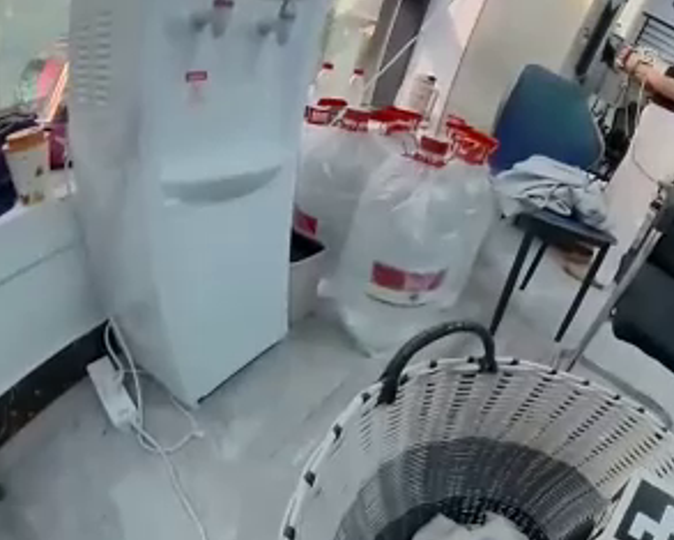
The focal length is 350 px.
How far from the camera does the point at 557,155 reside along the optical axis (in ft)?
3.421

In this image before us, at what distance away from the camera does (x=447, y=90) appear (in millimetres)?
1575

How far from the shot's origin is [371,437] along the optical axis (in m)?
0.297

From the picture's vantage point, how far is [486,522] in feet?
1.324

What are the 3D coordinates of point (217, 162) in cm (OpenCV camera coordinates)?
(-17.6, -15.9, 55.3)

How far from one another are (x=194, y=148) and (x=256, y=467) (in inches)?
20.89

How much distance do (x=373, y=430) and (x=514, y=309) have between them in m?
1.099

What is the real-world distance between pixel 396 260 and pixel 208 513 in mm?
617

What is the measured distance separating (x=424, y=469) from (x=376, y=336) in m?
0.501

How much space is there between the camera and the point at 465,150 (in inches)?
37.12

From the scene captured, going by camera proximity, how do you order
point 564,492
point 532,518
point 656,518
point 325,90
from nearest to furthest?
point 656,518
point 564,492
point 532,518
point 325,90

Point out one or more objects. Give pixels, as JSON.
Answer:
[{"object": "white water dispenser", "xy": [201, 104]}]

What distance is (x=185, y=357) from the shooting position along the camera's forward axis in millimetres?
644

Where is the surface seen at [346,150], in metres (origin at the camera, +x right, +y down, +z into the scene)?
(0.013, -0.298, 0.922)

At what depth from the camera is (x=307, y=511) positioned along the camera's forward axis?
0.203m

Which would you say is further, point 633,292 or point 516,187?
point 516,187

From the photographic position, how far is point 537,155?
103.3cm

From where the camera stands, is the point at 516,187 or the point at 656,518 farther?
the point at 516,187
